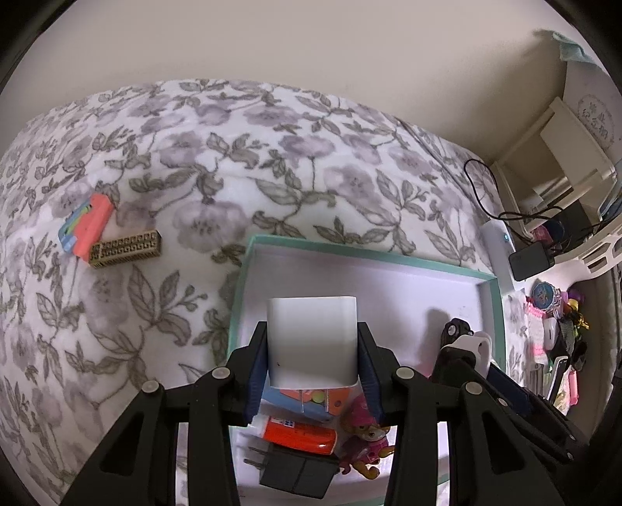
* **distance from camera to the white charger block at [312, 343] (millimetres):** 101
* **the gold patterned block at [125, 254] depth from viewpoint (millimetres):** 165
* **larger camera distance the tray at [366, 255] or the black plug adapter at [297, 473]:** tray
* **viewer distance to the spot at pixel [186, 222] (millimetres):** 202
* **farther one between the spot at pixel [491, 138] and the flowered bedspread at [233, 156]:** spot at pixel [491, 138]
